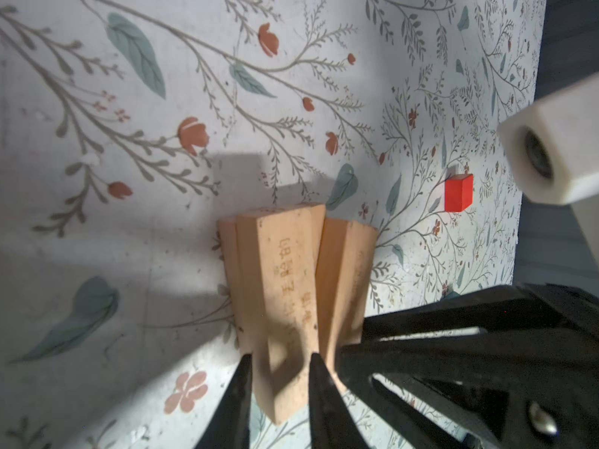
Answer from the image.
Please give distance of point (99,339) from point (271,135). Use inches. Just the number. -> 4
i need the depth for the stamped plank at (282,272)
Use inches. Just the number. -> 3
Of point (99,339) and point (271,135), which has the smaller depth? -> point (99,339)
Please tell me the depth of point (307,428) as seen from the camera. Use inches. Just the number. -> 6
